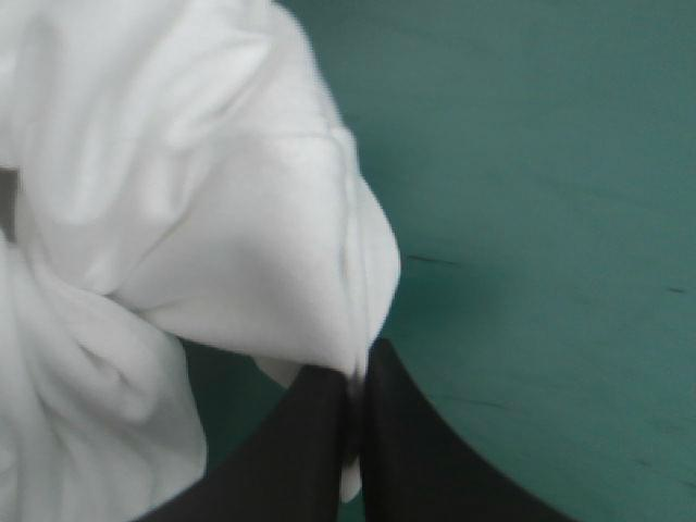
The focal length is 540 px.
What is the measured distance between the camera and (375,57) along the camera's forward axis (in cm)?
14.6

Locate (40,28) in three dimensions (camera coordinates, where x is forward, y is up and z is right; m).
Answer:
(0.127, 0.048, -0.072)

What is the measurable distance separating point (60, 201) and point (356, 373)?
0.079 meters

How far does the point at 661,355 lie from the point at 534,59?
0.320ft

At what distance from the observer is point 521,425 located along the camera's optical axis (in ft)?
0.551

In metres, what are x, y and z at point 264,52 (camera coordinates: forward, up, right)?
(0.128, 0.043, -0.019)

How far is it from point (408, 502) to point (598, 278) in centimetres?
12.1

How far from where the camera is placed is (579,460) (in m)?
0.170

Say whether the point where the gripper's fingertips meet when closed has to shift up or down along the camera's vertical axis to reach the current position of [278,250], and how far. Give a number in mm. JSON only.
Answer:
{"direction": "up", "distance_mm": 29}

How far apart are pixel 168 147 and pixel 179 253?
25 millimetres

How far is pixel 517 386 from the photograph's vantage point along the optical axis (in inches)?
6.53

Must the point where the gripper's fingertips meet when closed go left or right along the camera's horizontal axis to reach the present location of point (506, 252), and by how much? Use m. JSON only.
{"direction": "right", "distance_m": 0.046}

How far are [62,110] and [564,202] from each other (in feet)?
0.439

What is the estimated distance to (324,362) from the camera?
10.4cm

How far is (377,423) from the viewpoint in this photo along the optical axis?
8.4 centimetres

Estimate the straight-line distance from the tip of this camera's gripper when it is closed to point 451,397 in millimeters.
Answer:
56

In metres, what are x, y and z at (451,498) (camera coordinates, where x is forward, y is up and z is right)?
(0.064, -0.031, 0.012)

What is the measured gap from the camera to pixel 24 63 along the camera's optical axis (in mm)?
129

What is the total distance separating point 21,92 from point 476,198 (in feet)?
0.395

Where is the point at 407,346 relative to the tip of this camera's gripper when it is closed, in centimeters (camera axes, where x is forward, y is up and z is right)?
(4.0, -0.1, 1.7)

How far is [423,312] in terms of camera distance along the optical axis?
16.1 cm

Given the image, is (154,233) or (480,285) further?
(480,285)

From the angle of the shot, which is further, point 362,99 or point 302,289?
point 362,99

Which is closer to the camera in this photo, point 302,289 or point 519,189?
point 302,289

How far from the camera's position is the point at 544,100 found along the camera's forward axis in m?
0.151
